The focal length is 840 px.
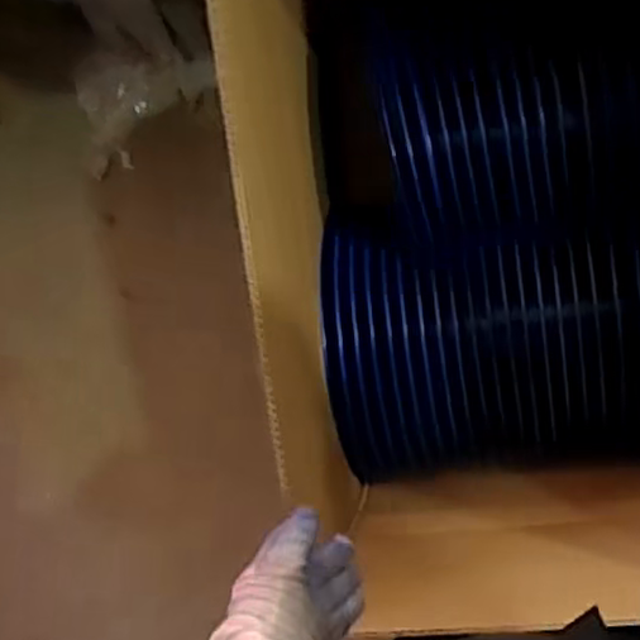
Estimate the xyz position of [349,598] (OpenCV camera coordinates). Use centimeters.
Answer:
(2.2, 20.5, 60.6)

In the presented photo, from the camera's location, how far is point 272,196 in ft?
2.254

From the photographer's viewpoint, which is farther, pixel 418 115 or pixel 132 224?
pixel 132 224

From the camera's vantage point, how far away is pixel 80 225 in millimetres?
1461

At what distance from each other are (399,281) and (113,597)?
81.8 centimetres

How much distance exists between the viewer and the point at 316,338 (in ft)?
2.661

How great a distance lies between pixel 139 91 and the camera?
1236mm

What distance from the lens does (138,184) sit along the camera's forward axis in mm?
1282

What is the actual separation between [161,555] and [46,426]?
293 mm

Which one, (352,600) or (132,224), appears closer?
(352,600)

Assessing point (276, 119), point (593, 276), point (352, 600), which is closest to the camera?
point (352, 600)

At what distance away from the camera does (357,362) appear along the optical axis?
0.852 m

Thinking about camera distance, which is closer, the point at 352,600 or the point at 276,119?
the point at 352,600

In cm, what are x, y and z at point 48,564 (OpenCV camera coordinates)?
(-44.0, 40.1, 137.3)

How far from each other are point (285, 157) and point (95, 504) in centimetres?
83.6

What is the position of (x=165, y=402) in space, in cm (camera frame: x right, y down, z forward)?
(-24.8, 13.5, 136.2)

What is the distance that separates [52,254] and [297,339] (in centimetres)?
83.8

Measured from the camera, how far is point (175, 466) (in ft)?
4.511

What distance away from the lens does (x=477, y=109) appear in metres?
0.789

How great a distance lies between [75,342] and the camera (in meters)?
1.449

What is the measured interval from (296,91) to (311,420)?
0.323m

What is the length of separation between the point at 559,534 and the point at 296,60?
1.716 ft

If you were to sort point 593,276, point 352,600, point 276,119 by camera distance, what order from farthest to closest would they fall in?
point 593,276, point 276,119, point 352,600
